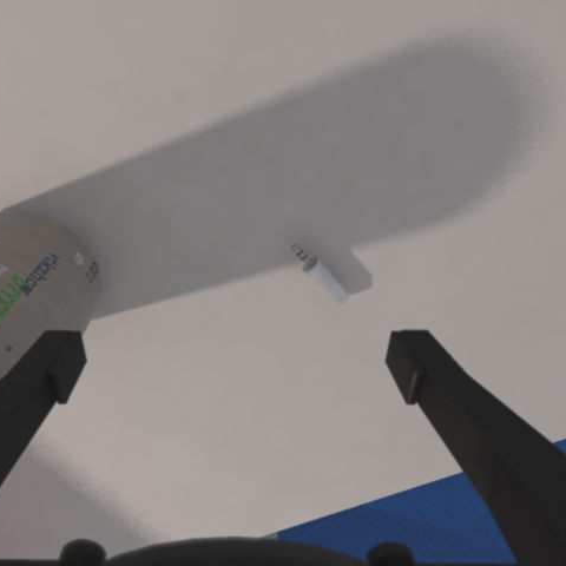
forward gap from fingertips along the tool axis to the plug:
9.7 cm
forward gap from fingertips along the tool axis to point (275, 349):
10.9 cm
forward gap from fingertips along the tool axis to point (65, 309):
5.9 cm
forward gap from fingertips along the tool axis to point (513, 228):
10.6 cm
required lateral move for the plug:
right
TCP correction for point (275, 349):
right: 2.5 cm; down: 8.4 cm
